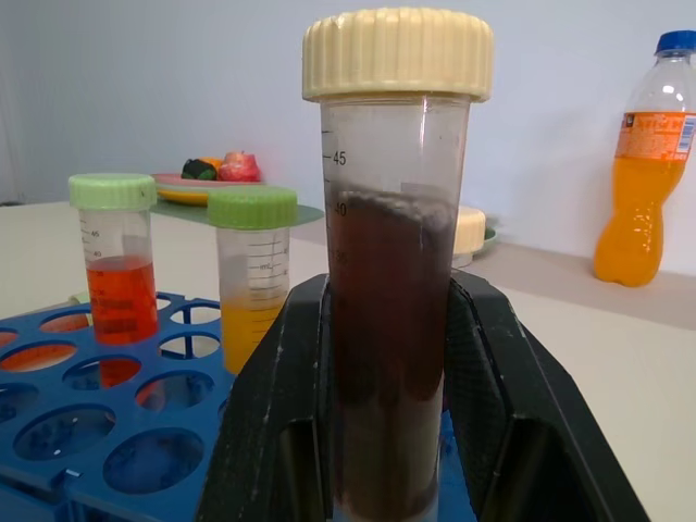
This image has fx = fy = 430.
> What depth does the camera see the point at (x=372, y=53) at? A rough figure will do. Reply in plain English.
66 millimetres.
> How much distance lies between the point at (x=372, y=53) and the point at (x=614, y=251), point to point? A rough figure will do. Reply in plain English.
Just about 504 millimetres.
> Report the depth value at the point at (x=373, y=90). A rough figure will do. Reply in plain English.
68 millimetres, roughly.
> How far does the point at (x=338, y=76) lie from the point of view of this shot? A rough figure will do. Reply in plain English.
Looks like 69 millimetres.
> Tell me how far into the scene the point at (x=246, y=405) sits, measured from the camera. A rough figure will do. Reply in plain English.
Depth: 60 millimetres.
